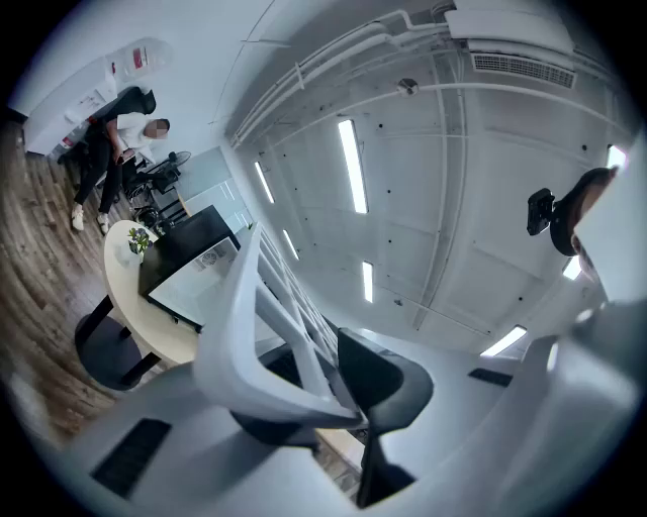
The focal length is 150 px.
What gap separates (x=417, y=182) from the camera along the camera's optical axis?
6.597ft

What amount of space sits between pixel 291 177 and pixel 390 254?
3525 millimetres

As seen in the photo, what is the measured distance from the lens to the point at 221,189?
3947 mm

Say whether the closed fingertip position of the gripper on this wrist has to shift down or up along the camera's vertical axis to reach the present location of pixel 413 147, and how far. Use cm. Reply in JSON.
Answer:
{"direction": "up", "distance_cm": 164.0}

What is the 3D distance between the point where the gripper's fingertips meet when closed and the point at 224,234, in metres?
0.643

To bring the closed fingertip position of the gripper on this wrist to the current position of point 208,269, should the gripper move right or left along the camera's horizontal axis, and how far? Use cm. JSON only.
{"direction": "left", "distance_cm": 70.8}

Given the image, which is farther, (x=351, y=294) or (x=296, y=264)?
(x=296, y=264)

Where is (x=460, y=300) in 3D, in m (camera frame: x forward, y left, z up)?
(2.281, -2.617, -0.823)

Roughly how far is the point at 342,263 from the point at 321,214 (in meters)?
1.760

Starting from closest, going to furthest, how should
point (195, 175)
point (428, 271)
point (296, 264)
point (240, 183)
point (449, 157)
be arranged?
point (449, 157) < point (428, 271) < point (195, 175) < point (240, 183) < point (296, 264)

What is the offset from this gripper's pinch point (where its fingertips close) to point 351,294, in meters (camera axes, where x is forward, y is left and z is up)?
(4.861, -0.911, -1.183)

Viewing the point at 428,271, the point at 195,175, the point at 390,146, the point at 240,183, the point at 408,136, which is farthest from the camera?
the point at 240,183

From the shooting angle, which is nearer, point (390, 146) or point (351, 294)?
point (390, 146)

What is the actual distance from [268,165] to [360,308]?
553.8cm

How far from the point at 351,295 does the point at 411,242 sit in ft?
9.311

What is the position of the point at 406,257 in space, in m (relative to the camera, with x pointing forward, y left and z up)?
(3.006, -1.768, -0.008)

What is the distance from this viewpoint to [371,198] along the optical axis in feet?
9.270

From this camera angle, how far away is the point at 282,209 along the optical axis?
5.513 metres

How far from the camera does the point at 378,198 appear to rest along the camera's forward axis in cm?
271.1

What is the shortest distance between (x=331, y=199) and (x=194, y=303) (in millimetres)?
3530

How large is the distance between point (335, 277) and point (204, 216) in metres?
5.093

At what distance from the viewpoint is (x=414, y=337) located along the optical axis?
3.555m

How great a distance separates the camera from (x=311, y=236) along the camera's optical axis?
549.7cm

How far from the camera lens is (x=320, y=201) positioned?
396.3 cm

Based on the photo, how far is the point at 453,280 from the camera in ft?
7.281

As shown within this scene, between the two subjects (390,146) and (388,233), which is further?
(388,233)

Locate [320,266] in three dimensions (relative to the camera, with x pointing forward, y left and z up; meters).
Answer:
(6.145, 0.118, -0.344)
